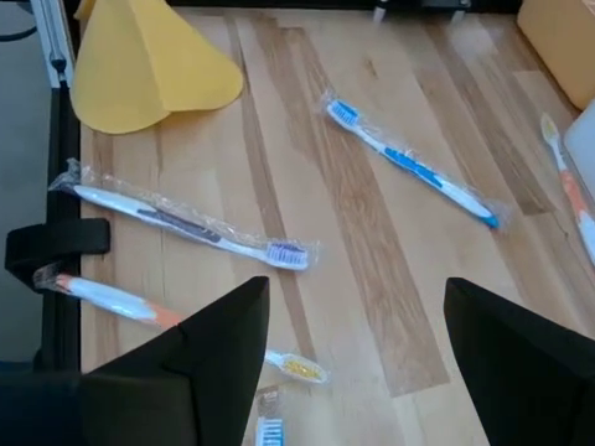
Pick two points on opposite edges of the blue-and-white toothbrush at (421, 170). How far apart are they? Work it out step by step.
Physical size ~ 18.5 cm
Edges: (328, 103), (498, 225)
Size in pixels = sqrt((498 - 328)**2 + (225 - 103)**2) = 209 px
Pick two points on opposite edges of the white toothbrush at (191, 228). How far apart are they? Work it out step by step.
Physical size ~ 16.9 cm
Edges: (79, 196), (308, 262)
Size in pixels = sqrt((308 - 79)**2 + (262 - 196)**2) = 238 px
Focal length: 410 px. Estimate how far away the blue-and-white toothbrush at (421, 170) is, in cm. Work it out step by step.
Depth = focal length * physical size / size in pixels = 410 * 18.5 / 209 = 36.3 cm
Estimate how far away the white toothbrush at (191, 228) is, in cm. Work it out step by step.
Depth = focal length * physical size / size in pixels = 410 * 16.9 / 238 = 29.1 cm
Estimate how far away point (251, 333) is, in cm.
8.7
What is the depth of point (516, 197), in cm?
37.6
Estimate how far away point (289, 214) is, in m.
0.318
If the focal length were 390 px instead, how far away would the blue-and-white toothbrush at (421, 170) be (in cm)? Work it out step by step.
Depth = focal length * physical size / size in pixels = 390 * 18.5 / 209 = 34.5 cm
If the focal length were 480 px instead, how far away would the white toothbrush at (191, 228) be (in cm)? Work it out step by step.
Depth = focal length * physical size / size in pixels = 480 * 16.9 / 238 = 34.1 cm
